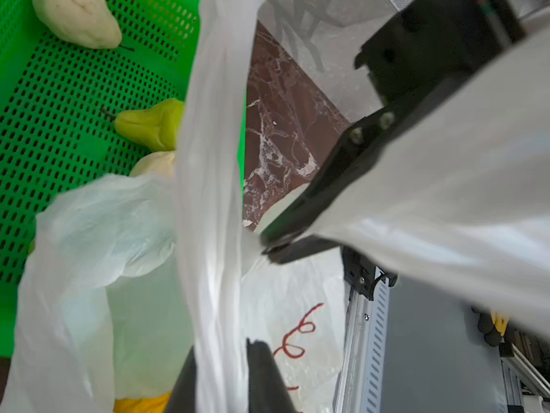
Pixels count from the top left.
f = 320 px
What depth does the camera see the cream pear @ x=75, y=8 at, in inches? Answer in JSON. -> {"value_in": 11.3}
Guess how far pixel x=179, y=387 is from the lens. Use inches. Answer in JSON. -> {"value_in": 3.0}
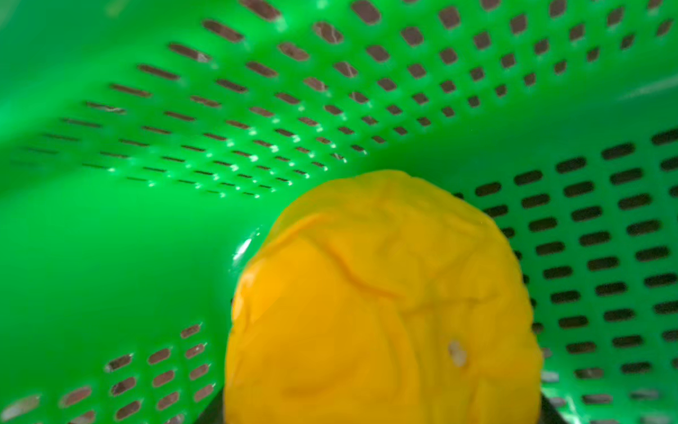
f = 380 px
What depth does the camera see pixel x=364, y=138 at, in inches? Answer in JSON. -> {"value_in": 4.1}
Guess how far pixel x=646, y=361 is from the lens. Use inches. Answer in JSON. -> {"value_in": 3.8}
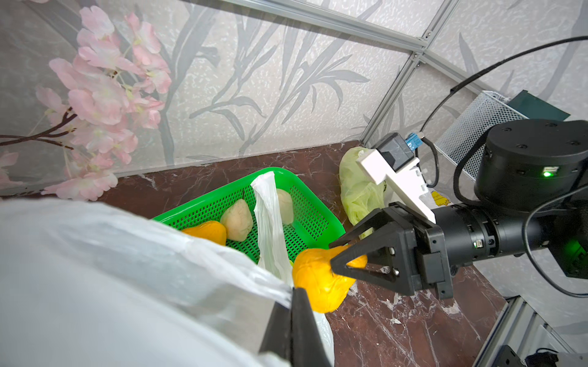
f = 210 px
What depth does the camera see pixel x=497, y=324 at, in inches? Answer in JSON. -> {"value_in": 21.9}
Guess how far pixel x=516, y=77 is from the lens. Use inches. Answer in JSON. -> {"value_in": 22.8}
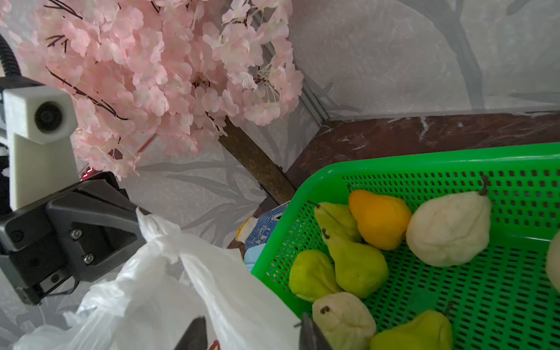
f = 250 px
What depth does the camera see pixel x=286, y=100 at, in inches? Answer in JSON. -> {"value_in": 14.7}
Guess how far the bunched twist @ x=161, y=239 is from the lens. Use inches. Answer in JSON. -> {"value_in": 5.4}
